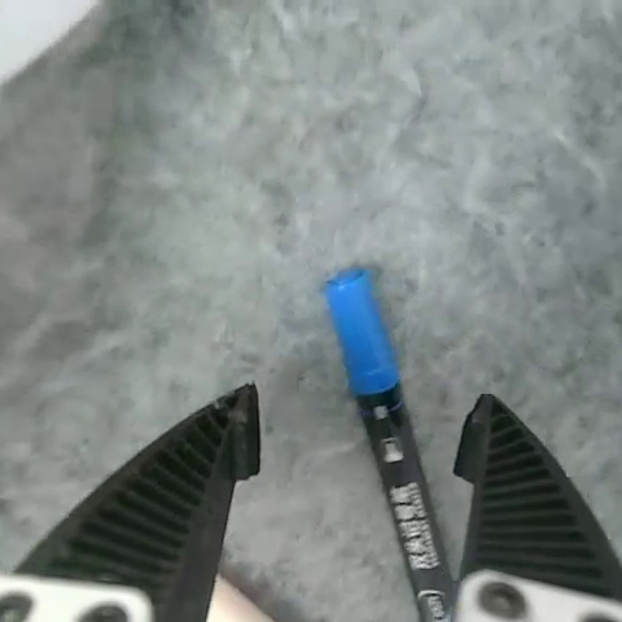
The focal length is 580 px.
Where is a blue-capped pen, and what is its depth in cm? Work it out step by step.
Position in the image: (360, 325)
Opposite edges: (371, 451), (414, 440)
Size in pixels = √((414 − 371)² + (451 − 440)²) = 44 px
Actual size ≈ 1.0 cm
Distance from the camera = focal length × actual size / size in pixels = 580 × 1.0 / 44 = 13.2 cm
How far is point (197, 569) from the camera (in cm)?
9.2
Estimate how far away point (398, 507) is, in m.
0.14
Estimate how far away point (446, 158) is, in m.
0.12
